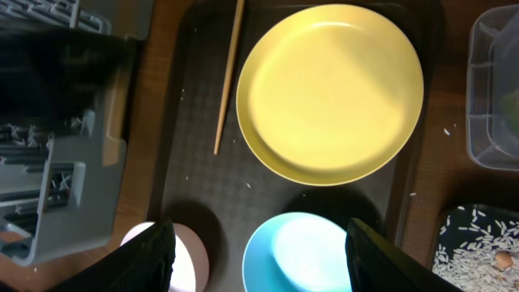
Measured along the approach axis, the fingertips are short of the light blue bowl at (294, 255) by 13.6 cm.
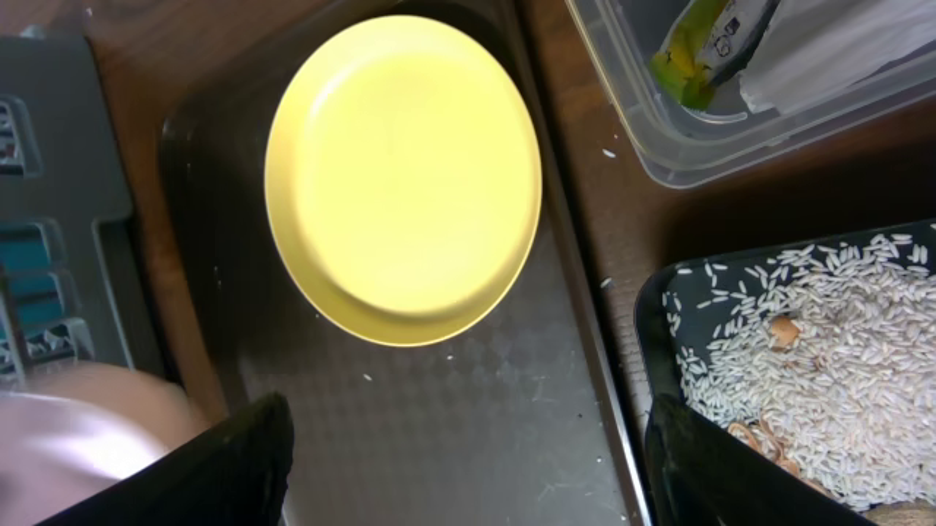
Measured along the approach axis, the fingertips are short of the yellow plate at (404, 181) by 20.6 cm.
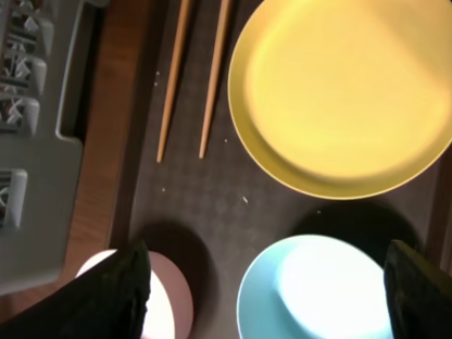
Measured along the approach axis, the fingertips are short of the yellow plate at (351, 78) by 20.5 cm.
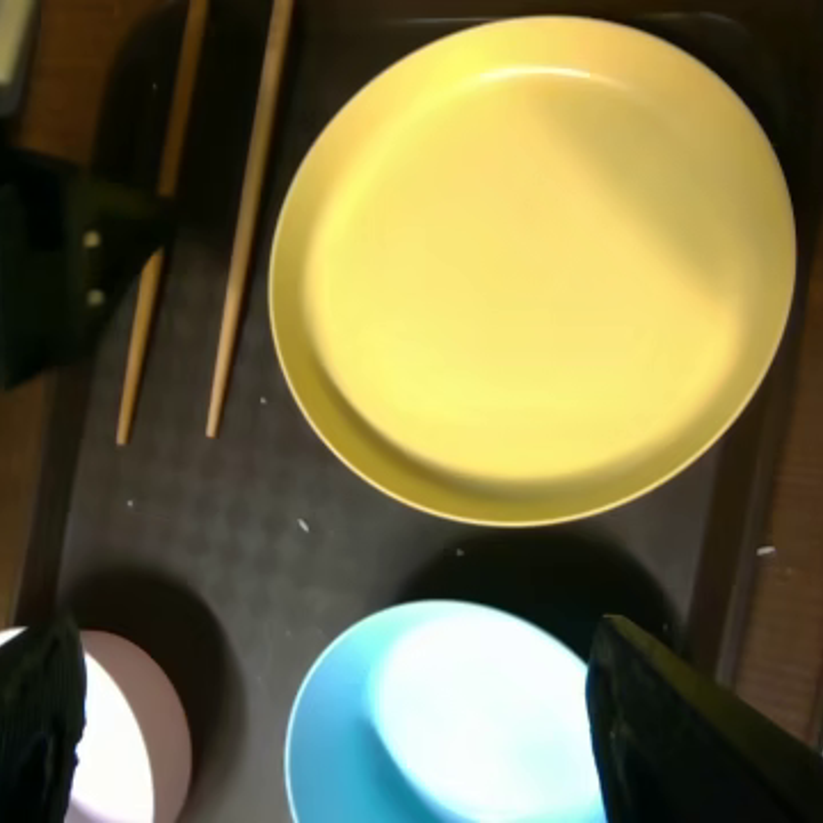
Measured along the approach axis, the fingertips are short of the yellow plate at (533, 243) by 20.8 cm.
